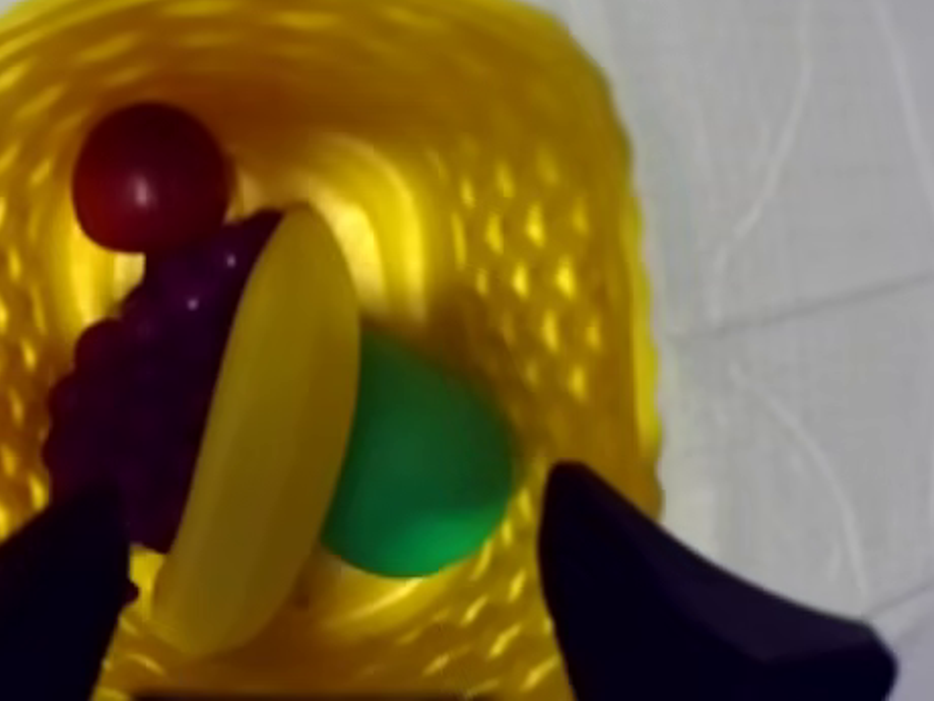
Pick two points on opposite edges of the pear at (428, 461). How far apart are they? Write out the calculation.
True size ≈ 6.3 cm
Edges: (405, 578), (447, 369)
Size in the image = sqrt((447 - 405)^2 + (578 - 369)^2) = 213 px
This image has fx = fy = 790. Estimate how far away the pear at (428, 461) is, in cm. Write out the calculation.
Distance from the camera = focal length * true size / size in the image = 790 * 6.3 / 213 = 23.4 cm
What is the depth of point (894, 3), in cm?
28.4
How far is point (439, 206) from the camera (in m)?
0.26
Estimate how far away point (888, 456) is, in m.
0.30
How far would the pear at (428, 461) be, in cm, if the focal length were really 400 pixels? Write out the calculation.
Distance from the camera = focal length * true size / size in the image = 400 * 6.3 / 213 = 11.8 cm
